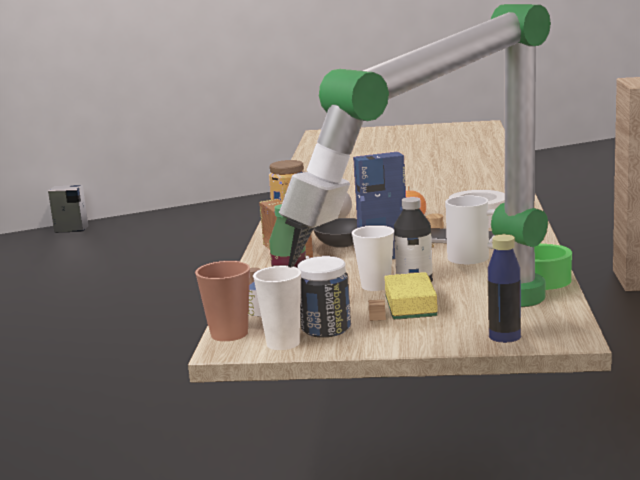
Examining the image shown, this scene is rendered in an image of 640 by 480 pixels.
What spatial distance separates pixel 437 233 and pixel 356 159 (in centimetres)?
26.0

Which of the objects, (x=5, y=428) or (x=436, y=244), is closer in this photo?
(x=436, y=244)

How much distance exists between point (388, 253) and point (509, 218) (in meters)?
0.220

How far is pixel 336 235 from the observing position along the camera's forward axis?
1.846 meters

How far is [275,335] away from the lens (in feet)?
4.689

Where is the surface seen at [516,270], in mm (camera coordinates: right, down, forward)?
(273, 42, 1381)

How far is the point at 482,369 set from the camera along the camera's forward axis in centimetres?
137.8

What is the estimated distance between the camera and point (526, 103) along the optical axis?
145.3 cm

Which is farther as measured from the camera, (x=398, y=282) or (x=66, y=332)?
(x=66, y=332)

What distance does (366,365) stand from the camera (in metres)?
1.391

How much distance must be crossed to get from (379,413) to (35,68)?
102.55 inches

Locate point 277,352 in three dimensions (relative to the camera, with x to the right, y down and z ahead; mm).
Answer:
(-61, 162, 1430)

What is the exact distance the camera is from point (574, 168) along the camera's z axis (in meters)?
4.982

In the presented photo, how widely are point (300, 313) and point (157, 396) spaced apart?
1.425 m

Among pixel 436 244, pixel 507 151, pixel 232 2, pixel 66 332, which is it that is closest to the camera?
pixel 507 151

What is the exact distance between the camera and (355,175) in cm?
176.3

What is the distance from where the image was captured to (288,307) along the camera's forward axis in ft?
4.640

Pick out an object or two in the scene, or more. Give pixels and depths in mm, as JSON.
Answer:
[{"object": "bowl", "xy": [337, 228], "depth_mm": 1944}]
